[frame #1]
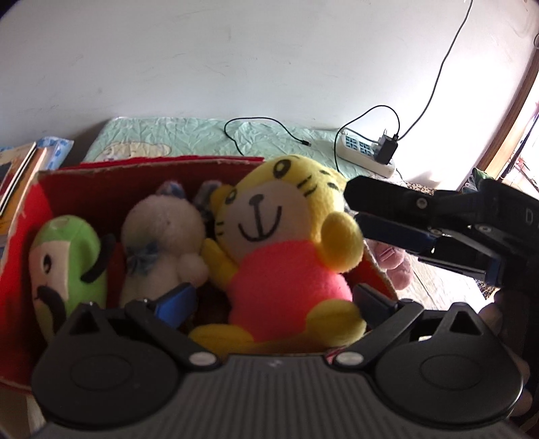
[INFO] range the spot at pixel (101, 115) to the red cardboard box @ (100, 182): 44 cm
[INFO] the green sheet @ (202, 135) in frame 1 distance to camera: 50 cm
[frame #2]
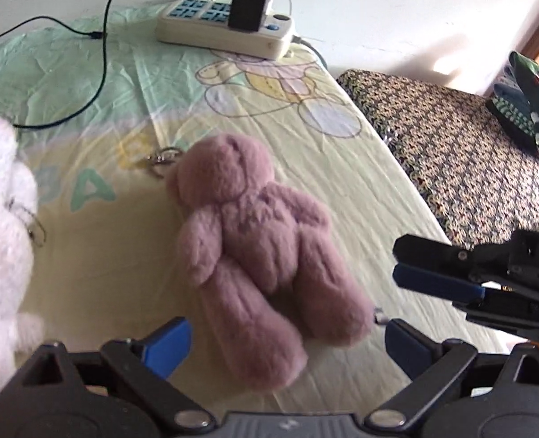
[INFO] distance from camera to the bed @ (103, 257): 19 cm
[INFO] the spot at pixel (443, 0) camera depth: 57 cm
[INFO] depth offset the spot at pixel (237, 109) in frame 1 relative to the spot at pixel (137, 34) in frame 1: 23 cm
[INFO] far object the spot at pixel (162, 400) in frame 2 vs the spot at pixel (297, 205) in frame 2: The spot at pixel (297, 205) in frame 2
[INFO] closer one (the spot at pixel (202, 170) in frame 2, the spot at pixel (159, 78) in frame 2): The spot at pixel (202, 170) in frame 2
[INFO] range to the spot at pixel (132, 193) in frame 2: 22 cm
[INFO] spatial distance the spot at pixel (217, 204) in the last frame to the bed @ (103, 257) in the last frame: 8 cm
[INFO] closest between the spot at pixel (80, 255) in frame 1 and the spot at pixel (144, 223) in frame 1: The spot at pixel (80, 255) in frame 1
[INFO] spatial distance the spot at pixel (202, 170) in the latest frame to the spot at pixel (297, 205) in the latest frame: 6 cm
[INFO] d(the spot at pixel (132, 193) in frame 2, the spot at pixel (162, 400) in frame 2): 18 cm
